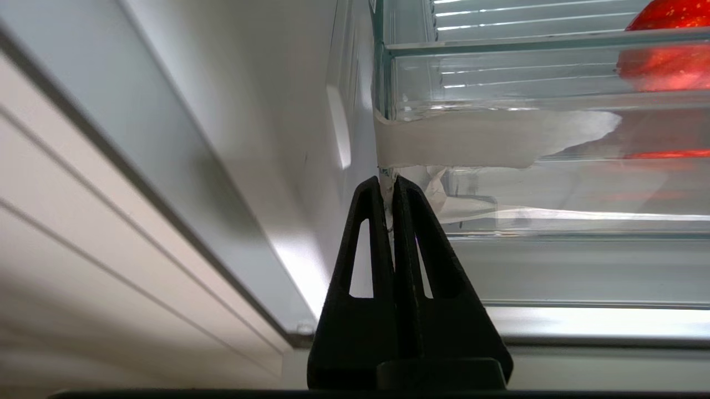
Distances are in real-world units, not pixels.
the spot at pixel 23,201 to the spot at pixel 85,201 straight line ... 31 mm
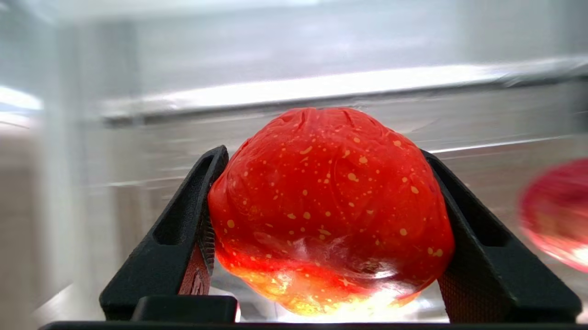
the spot at pixel 276,76 to the spot at pixel 182,49 straight line ... 83 mm
